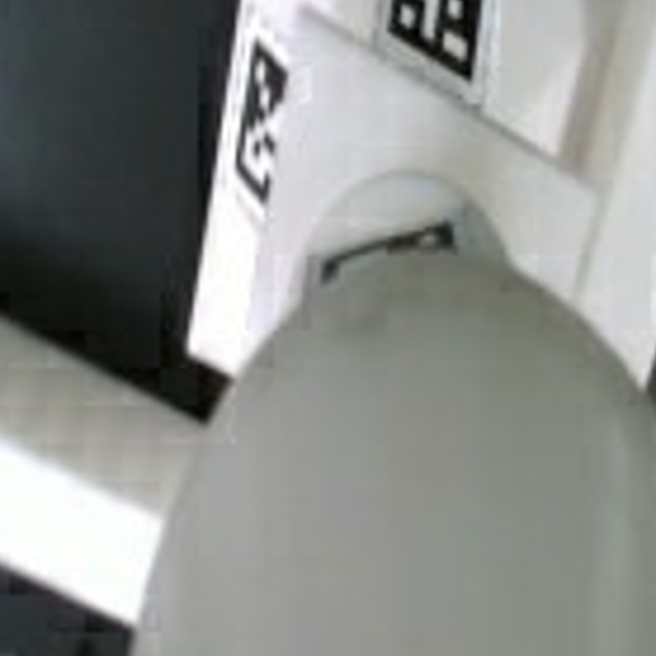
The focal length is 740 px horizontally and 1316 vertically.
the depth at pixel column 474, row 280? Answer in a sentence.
The camera is 6.9 centimeters from pixel column 474, row 280.

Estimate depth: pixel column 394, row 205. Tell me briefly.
Depth: 11.9 centimeters.

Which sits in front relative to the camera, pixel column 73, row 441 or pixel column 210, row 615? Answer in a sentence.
Pixel column 210, row 615 is closer to the camera.

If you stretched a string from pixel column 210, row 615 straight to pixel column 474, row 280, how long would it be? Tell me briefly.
Approximately 2.9 centimeters.

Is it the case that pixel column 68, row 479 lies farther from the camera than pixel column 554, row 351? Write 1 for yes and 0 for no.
1

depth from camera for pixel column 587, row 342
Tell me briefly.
Somewhere near 6.8 centimeters.

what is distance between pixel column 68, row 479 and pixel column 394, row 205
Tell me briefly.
Just about 10.7 centimeters.

